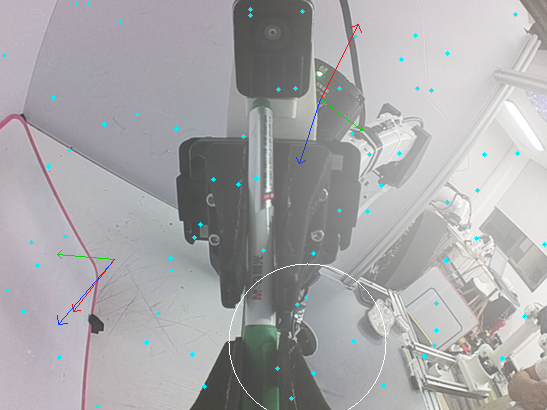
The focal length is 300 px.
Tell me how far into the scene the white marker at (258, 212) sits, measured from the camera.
11 centimeters
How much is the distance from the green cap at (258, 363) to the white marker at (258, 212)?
5 centimeters
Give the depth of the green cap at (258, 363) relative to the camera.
8 centimeters
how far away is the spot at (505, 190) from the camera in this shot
445 centimeters
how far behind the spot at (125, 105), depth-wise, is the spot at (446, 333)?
72 centimeters
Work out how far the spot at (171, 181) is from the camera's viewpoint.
72 centimeters
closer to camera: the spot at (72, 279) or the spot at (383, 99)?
The spot at (72, 279)
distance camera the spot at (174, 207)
73 centimeters
